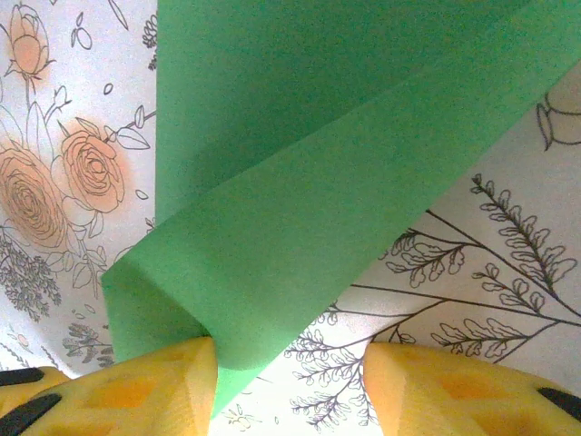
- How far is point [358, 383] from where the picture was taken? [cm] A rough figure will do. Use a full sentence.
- The depth of point [358, 383] is 10 cm.
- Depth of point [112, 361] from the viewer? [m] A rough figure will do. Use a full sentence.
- In this image, the depth of point [112, 361] is roughly 0.15 m.
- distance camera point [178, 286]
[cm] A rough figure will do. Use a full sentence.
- Point [178, 286] sits 9 cm from the camera.
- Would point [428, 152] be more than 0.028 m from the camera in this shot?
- Yes
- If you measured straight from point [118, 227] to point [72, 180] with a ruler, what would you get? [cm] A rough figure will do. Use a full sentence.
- Measured point to point, point [118, 227] and point [72, 180] are 2 cm apart.
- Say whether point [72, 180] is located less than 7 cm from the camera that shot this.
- No
